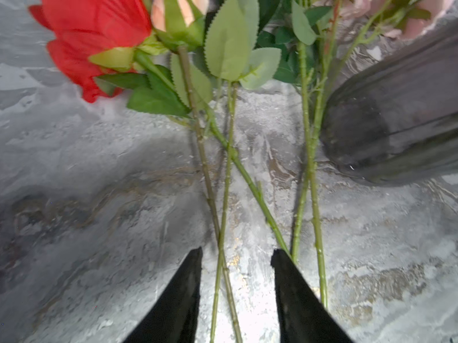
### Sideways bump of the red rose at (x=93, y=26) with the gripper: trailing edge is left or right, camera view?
Right

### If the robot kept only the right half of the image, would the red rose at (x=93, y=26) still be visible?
No

